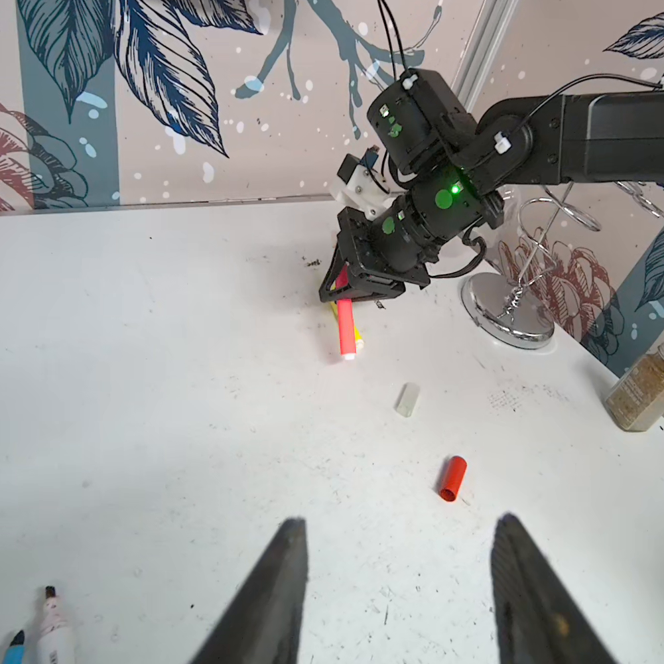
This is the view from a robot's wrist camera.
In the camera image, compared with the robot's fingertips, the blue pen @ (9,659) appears lower.
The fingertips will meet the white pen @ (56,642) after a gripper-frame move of 17.8 cm left, 17.5 cm down and 6.6 cm forward.
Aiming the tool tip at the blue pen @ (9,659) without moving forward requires 19.6 cm left and 17.4 cm down.
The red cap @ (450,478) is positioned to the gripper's right.
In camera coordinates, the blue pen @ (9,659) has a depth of 22.6 cm.
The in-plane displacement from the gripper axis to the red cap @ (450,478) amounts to 4.9 cm right and 24.8 cm down.
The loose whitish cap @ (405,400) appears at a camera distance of 46.9 cm.
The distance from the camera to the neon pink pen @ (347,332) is 47.5 cm.
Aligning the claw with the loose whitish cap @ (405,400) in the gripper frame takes 0.9 cm right and 22.9 cm down.
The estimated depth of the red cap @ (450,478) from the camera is 40.8 cm.
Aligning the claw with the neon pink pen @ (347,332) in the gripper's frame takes 5.2 cm left and 17.3 cm down.
